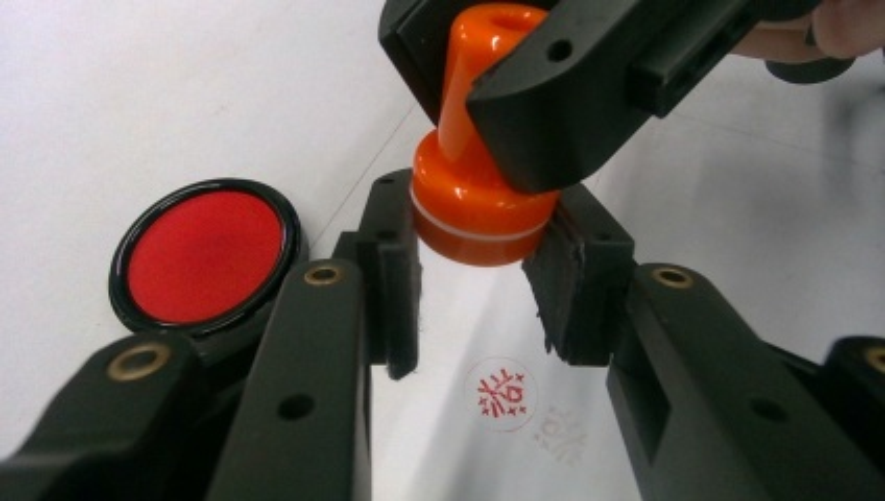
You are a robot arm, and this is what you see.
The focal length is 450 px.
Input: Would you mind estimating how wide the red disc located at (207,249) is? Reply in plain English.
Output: roughly 2.2 in
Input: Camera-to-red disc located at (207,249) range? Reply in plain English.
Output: It's roughly 6.5 in from the lens.
